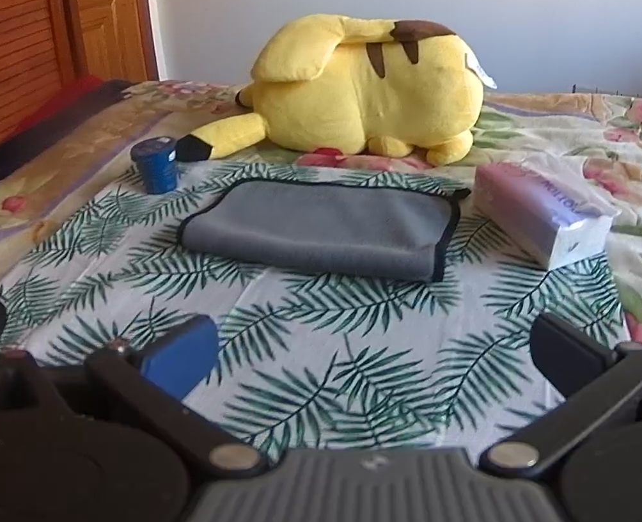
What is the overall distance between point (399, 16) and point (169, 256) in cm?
139.2

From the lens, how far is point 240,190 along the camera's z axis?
1.986ft

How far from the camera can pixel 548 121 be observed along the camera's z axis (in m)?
0.794

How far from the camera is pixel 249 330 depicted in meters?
0.412

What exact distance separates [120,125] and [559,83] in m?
1.429

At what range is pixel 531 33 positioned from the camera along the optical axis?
1383 millimetres

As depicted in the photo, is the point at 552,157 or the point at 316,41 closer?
the point at 552,157

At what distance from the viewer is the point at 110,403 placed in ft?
0.263

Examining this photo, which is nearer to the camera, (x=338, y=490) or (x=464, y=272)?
(x=338, y=490)

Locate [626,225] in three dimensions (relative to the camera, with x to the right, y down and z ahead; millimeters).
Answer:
(388, -37, 513)

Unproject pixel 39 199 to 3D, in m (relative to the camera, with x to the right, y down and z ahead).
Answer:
(-0.451, -0.084, 0.655)

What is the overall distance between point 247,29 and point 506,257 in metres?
1.639

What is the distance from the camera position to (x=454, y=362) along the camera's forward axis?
364mm

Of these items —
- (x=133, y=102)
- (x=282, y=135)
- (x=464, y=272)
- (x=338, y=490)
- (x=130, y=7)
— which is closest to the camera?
(x=338, y=490)

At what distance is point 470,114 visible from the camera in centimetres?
66.7

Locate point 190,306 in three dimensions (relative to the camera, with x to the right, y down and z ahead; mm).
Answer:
(-126, 45, 443)

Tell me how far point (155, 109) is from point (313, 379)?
2.548 ft

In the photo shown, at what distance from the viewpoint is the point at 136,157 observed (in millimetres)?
602

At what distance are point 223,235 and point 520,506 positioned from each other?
1.553 ft

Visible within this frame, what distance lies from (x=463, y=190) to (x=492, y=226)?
78mm

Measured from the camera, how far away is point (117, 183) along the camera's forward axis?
25.89 inches

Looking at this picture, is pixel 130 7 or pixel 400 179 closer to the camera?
pixel 400 179

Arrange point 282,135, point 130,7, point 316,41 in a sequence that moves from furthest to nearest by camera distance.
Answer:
point 130,7, point 282,135, point 316,41
